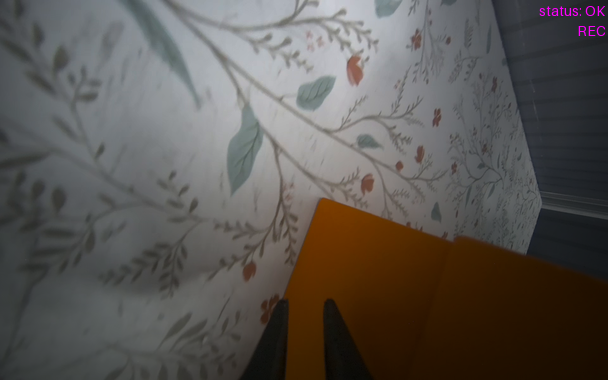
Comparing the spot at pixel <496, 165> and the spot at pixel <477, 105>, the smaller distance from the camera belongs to the spot at pixel <477, 105>.
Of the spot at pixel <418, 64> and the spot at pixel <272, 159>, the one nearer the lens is the spot at pixel <272, 159>.
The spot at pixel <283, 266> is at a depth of 131 mm.
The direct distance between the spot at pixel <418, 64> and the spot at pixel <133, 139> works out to 200 mm.
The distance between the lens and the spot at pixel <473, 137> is 261 mm.
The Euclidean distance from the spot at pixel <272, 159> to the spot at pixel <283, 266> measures 62 mm.
